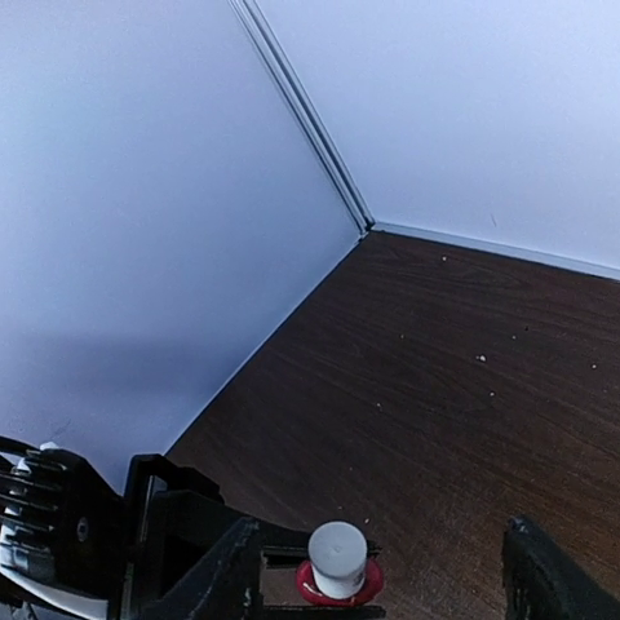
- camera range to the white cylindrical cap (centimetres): 10
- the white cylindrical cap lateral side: left
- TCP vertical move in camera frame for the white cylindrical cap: down
